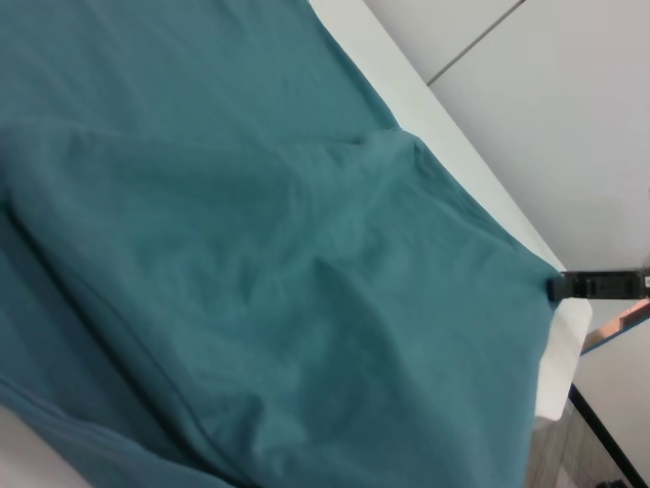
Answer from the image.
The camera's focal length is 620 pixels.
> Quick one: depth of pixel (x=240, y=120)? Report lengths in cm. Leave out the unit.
40.1
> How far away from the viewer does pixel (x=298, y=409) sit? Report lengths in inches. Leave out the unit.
10.7
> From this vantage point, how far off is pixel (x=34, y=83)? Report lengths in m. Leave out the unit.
0.277
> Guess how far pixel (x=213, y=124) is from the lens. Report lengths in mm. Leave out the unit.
372
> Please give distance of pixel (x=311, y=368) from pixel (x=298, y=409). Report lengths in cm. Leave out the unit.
2.8
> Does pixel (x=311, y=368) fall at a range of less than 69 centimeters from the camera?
yes
